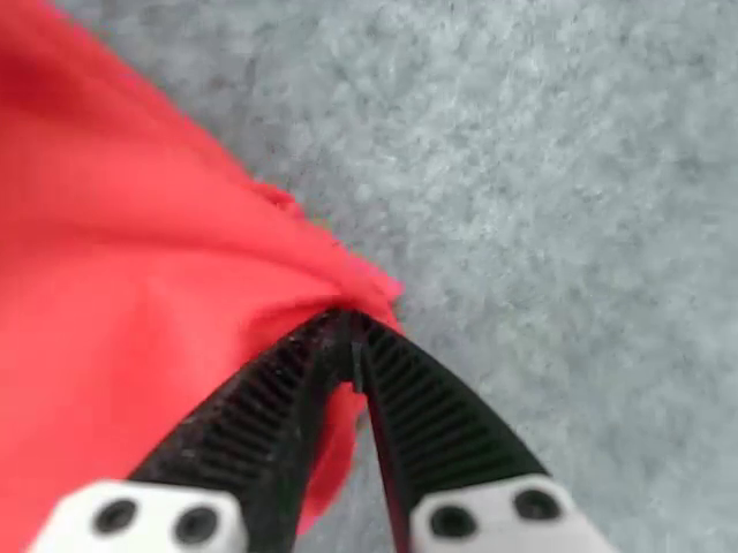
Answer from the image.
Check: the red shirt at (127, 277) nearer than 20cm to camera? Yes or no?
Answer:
yes
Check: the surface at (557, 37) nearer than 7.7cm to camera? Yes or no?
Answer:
no
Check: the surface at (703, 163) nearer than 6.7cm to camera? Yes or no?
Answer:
no
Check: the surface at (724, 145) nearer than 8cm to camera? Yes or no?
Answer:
no
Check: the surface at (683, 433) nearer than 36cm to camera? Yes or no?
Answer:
yes
